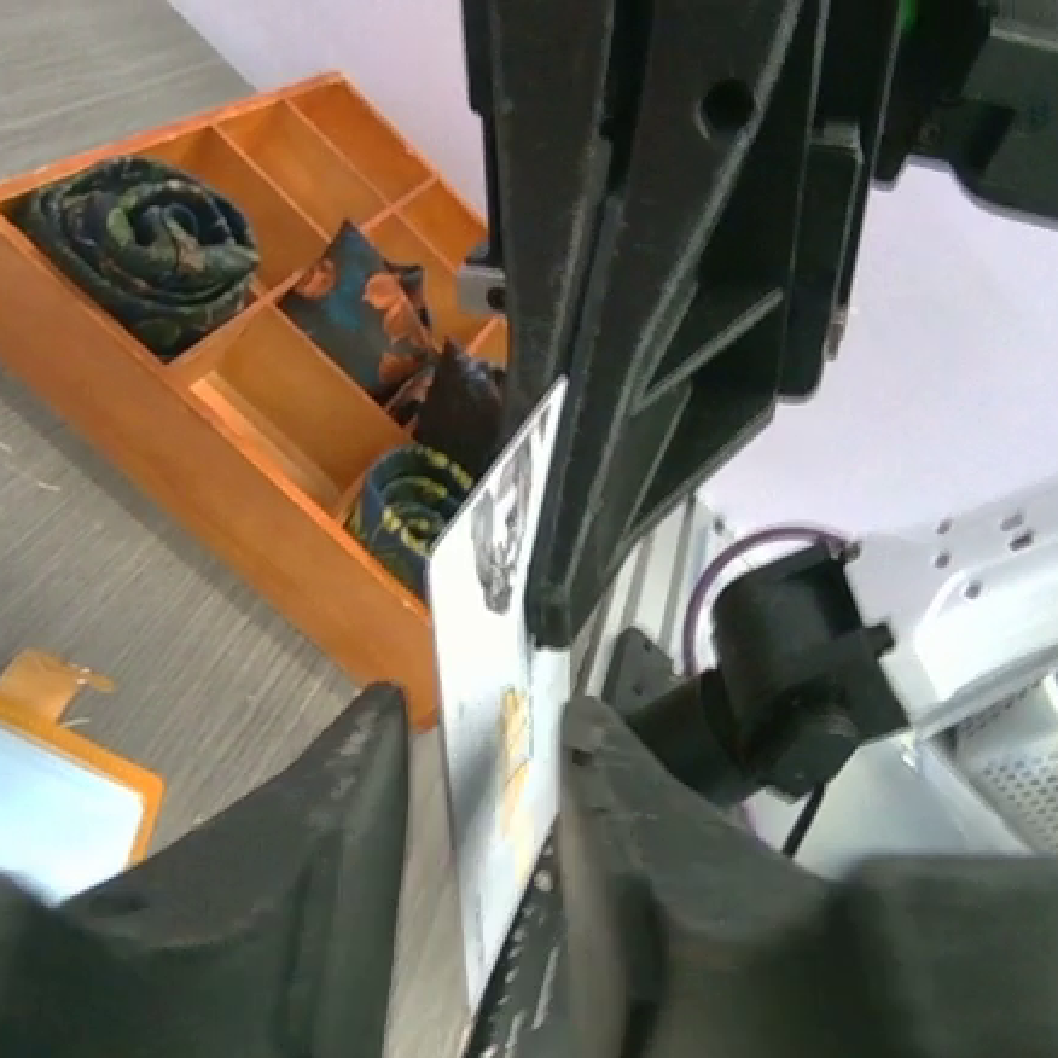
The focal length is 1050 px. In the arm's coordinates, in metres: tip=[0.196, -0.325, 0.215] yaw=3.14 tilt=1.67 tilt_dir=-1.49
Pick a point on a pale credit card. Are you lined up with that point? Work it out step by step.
Pale credit card: pixel (506, 682)
Where the gripper would land, going straight down: (477, 711)
Gap right in the image: about 0.001 m
Gap up in the image: about 0.002 m
Image right, in the arm's axes = (cos(yaw), sin(yaw)) = (cos(3.14), sin(3.14)) = (-1.000, 0.002)
Image up, in the arm's axes = (-sin(yaw), cos(yaw)) = (-0.002, -1.000)
Move = gap right * image right + gap up * image up = 0.001 * (-1.000, 0.002) + 0.002 * (-0.002, -1.000) = (-0.001, -0.002) m
Goal = tip + move = (0.196, -0.325) + (-0.001, -0.002) = (0.195, -0.327) m
Length of the move = sqrt((-0.001)^2 + (-0.002)^2) = 0.002 m
Lined up (within 0.02 m)? 0.002 < 0.02, so yes
